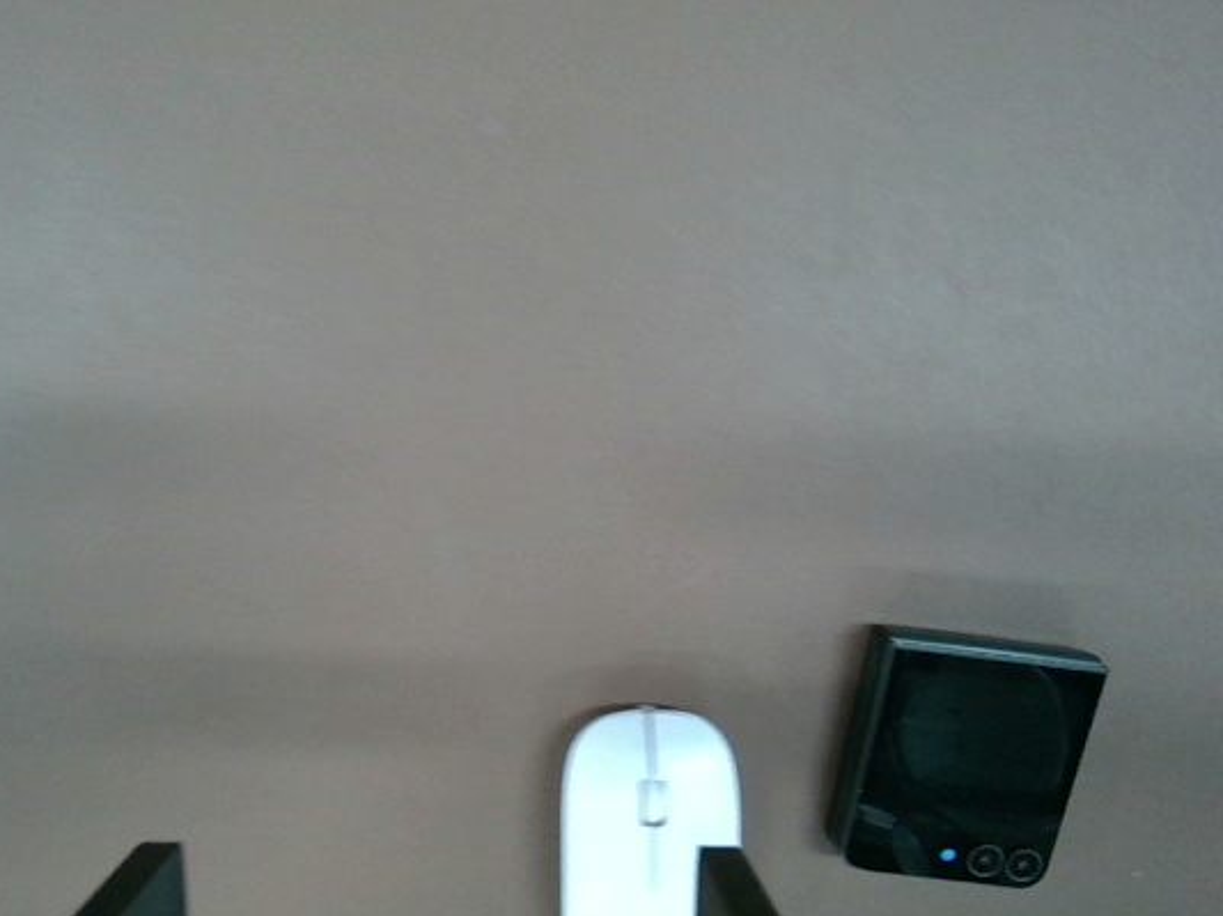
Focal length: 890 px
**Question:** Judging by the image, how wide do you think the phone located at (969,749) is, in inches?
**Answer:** ~2.9 in

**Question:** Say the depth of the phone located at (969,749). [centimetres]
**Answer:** ~28.9 cm

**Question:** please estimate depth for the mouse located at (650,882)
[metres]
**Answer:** ~0.287 m

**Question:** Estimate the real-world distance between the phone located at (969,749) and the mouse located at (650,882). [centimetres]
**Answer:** ~11.3 cm

